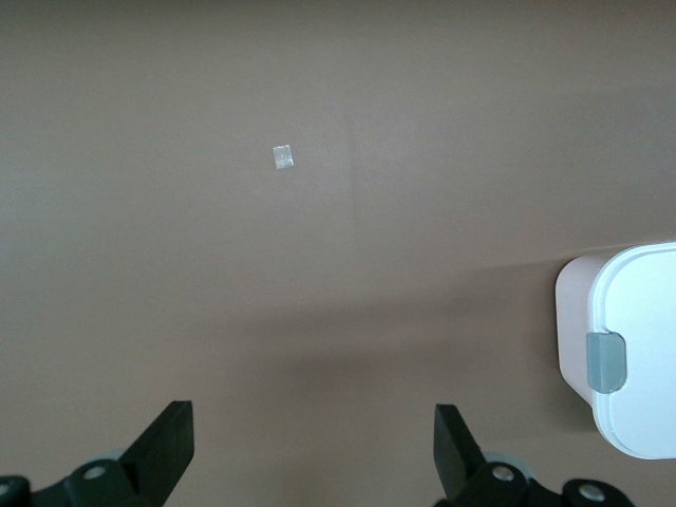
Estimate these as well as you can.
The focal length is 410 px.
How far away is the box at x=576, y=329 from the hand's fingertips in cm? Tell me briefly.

Around 44.7 cm, I'd say.

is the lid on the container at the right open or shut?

shut

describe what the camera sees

Two black gripper fingers reach in from the bottom edge over a plain grey-brown surface, with a white lidded container with a grey latch at the right and a small shiny square patch near the top.

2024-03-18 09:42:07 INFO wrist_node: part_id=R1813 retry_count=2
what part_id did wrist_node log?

R1813

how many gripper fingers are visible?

two

